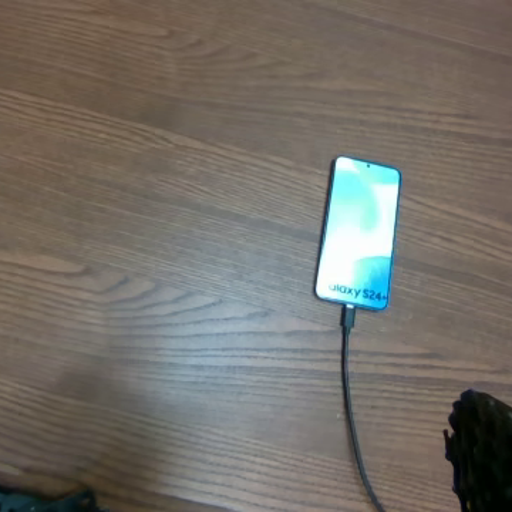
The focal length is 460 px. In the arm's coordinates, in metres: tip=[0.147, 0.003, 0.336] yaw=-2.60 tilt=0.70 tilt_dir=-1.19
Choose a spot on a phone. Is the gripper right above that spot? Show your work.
Phone: pixel (363, 196)
Where the gripper would land: (150, 377)
Error right in the image ≈ 0.215 m
Error up in the image ≈ 0.186 m
Image right, in the arm's axes = (cos(yaw), sin(yaw)) = (cos(-2.60), sin(-2.60)) = (-0.857, -0.516)
Image up, in the arm's axes = (-sin(yaw), cos(yaw)) = (0.516, -0.857)
Move = error right * image right + error up * image up = 0.215 * (-0.857, -0.516) + 0.186 * (0.516, -0.857) = (-0.088, -0.270) m
New position = tip + move = (0.147, 0.003) + (-0.088, -0.270) = (0.059, -0.267) m
Distance to move = sqrt((-0.088)^2 + (-0.270)^2) = 0.284 m
Lined up (within 0.02 m)? 0.284 >= 0.02, so no
